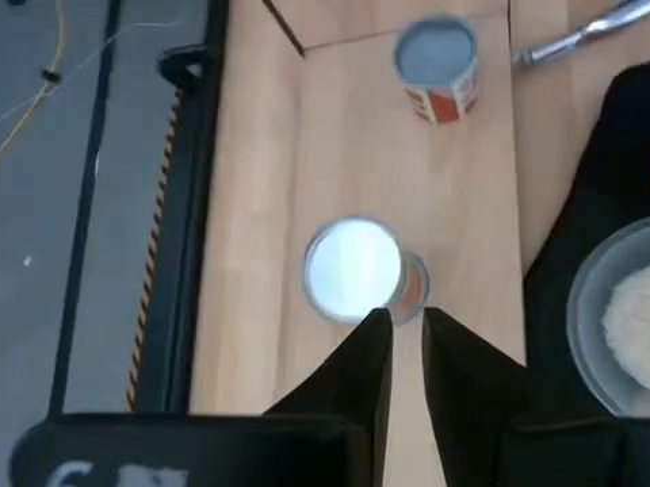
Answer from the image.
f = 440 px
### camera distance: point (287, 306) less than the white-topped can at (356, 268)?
no

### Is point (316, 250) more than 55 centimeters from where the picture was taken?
no

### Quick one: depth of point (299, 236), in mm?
~410 millimeters

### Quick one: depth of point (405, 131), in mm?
~390 millimeters

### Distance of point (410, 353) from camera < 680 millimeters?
yes

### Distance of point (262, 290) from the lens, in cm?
~46.4 centimeters

